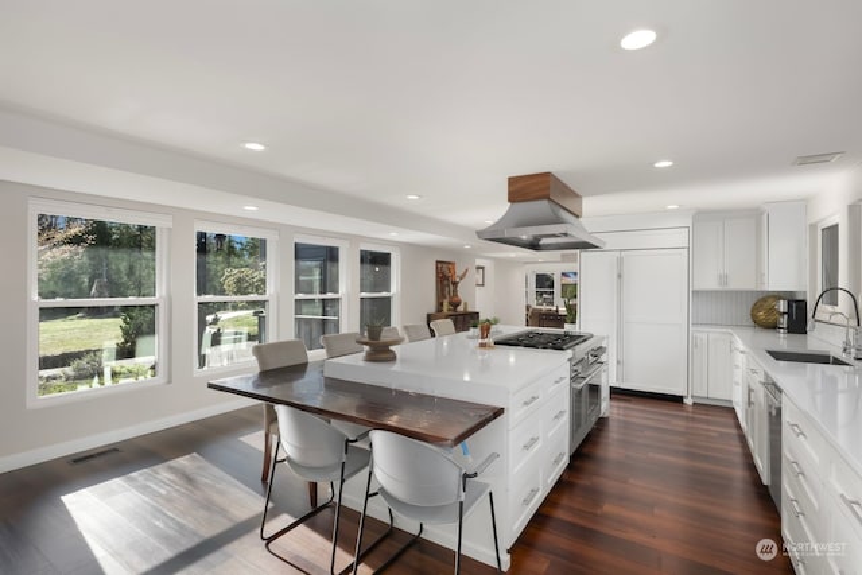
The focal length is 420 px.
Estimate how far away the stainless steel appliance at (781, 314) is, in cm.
438.3
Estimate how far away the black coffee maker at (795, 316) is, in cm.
428.1
